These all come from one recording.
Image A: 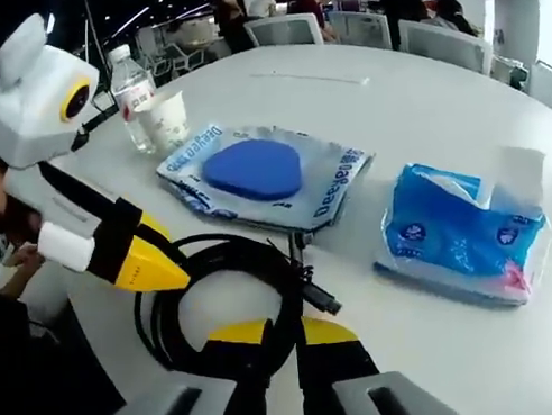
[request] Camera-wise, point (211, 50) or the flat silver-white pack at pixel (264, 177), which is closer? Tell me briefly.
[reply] Looks like the flat silver-white pack at pixel (264, 177).
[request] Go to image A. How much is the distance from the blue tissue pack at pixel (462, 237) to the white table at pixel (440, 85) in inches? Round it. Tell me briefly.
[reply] 22 inches
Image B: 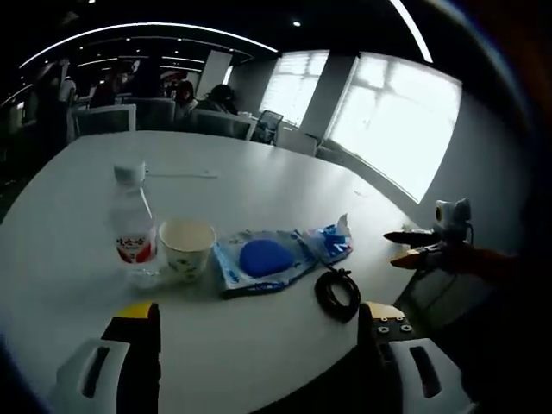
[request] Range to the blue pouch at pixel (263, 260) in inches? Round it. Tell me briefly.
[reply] It's roughly 13 inches from the lens.
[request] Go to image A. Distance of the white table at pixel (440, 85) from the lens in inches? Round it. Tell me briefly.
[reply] Looks like 18 inches.
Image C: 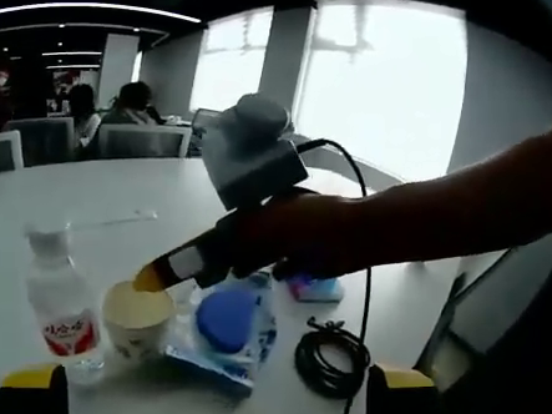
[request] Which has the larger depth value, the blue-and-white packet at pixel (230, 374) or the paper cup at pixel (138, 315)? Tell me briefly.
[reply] Looks like the blue-and-white packet.
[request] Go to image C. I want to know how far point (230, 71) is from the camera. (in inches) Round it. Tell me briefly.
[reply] Approximately 144 inches.
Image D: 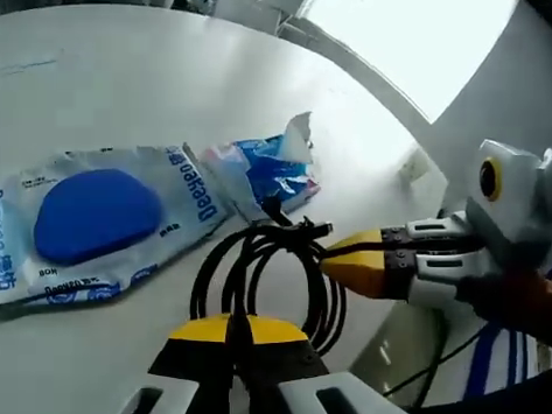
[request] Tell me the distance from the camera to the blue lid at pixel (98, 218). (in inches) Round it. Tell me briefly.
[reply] Around 6 inches.
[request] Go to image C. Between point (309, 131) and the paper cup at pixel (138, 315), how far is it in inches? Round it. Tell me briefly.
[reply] I get 115 inches.
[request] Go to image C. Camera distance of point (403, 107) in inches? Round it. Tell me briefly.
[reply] Depth: 83 inches.
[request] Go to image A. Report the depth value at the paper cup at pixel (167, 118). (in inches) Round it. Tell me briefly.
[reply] It's about 10 inches away.
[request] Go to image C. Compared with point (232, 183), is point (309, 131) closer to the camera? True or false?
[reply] False.
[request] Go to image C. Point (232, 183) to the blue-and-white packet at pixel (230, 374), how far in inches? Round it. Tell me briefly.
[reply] I'd say 8 inches.
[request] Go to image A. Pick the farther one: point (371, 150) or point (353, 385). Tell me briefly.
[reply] The farther one is point (371, 150).
